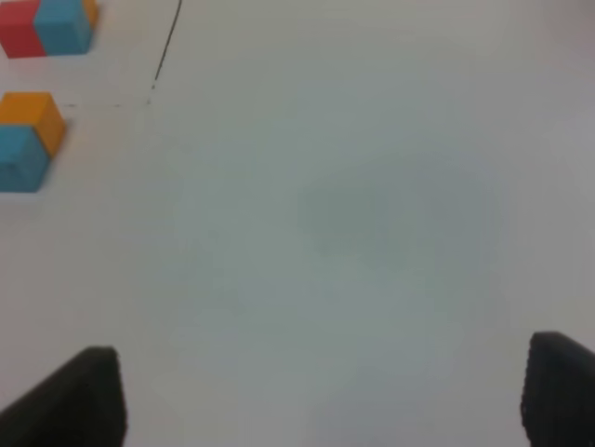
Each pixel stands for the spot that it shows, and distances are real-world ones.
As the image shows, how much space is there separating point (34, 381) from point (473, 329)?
25.4 centimetres

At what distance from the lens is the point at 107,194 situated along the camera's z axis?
406 mm

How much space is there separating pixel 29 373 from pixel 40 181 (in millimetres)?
151

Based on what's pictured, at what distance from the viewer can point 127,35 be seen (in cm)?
52.4

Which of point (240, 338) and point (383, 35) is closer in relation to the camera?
point (240, 338)

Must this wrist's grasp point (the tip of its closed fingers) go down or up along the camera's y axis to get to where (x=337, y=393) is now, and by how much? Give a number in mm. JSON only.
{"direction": "down", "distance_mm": 61}

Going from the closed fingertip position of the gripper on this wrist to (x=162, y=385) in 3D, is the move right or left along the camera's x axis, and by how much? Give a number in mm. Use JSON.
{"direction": "left", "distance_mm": 80}

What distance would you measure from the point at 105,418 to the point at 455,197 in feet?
1.070

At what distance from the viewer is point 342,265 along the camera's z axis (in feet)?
1.188

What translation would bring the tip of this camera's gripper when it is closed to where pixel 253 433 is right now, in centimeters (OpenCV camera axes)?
(-2.7, 7.9, 18.0)

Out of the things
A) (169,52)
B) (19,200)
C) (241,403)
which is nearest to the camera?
(241,403)

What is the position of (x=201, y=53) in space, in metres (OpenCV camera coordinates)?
(-0.084, -0.155, 0.505)

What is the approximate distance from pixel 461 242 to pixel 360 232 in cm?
6.6

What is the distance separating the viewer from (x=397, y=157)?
419mm

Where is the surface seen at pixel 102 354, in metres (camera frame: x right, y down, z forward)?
(-0.038, 0.025, 0.110)

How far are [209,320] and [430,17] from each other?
362 mm

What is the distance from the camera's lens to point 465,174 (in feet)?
1.335

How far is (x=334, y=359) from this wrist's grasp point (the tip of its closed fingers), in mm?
209

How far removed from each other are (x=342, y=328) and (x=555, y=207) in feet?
0.572

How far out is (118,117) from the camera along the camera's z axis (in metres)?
0.456

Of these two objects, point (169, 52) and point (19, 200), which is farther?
point (169, 52)

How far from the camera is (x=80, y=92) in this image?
476 millimetres

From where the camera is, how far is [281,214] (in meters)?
0.390

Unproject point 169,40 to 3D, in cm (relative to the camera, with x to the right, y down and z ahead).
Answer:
(-11.6, -17.1, 51.9)

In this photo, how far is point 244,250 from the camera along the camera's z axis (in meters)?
0.372

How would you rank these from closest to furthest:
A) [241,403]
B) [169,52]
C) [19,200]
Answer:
[241,403]
[19,200]
[169,52]

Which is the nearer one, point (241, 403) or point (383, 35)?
point (241, 403)
